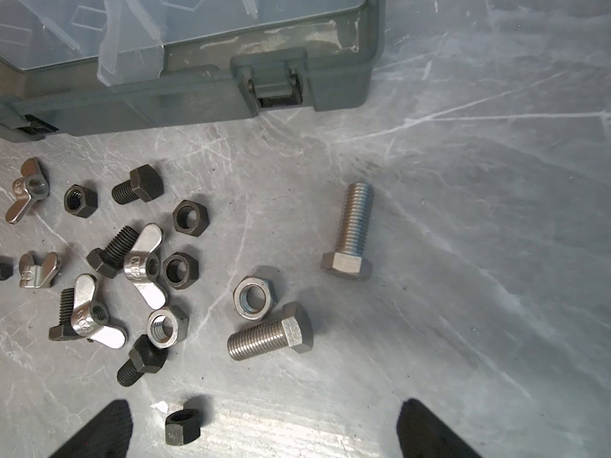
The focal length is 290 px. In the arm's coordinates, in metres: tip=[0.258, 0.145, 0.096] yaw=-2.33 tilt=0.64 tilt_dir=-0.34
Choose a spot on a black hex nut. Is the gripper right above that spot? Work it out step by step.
Black hex nut: pixel (80, 197)
Spot straight below the gripper: (301, 353)
Error right in the image ≈ -0.171 m
Error up in the image ≈ 0.102 m
Image right, in the arm's axes = (cos(yaw), sin(yaw)) = (cos(-2.33), sin(-2.33)) = (-0.688, -0.725)
Image up, in the arm's axes = (-sin(yaw), cos(yaw)) = (0.725, -0.688)
Move = error right · image right + error up · image up = -0.171 · (-0.688, -0.725) + 0.102 · (0.725, -0.688) = (0.192, 0.054) m
Goal = tip + move = (0.258, 0.145) + (0.192, 0.054) = (0.450, 0.199) m
Length of the move = √(0.192² + 0.054²) = 0.199 m
Lined up (within 0.02 m)? 0.199 ≥ 0.02, so no
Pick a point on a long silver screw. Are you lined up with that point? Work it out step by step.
Long silver screw: pixel (343, 262)
Spot straight below the gripper: (301, 353)
Error right in the image ≈ 0.027 m
Error up in the image ≈ 0.050 m
Image right, in the arm's axes = (cos(yaw), sin(yaw)) = (cos(-2.33), sin(-2.33)) = (-0.688, -0.725)
Image up, in the arm's axes = (-sin(yaw), cos(yaw)) = (0.725, -0.688)
Move = error right · image right + error up · image up = 0.027 · (-0.688, -0.725) + 0.050 · (0.725, -0.688) = (0.018, -0.054) m
Goal = tip + move = (0.258, 0.145) + (0.018, -0.054) = (0.276, 0.091) m
Length of the move = √(0.018² + (-0.054)²) = 0.057 m
Lined up (within 0.02 m)? 0.057 ≥ 0.02, so no
